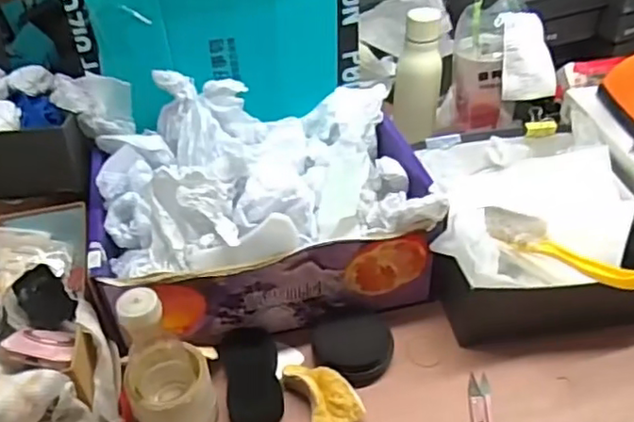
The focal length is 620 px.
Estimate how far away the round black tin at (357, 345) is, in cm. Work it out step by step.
Opposite edges: (311, 348), (394, 348)
Actual size ≈ 9.5 cm
Size in pixels = 394 - 311 = 83 px
Distance from the camera = focal length · actual size / size in pixels = 620 · 9.5 / 83 = 71.0 cm
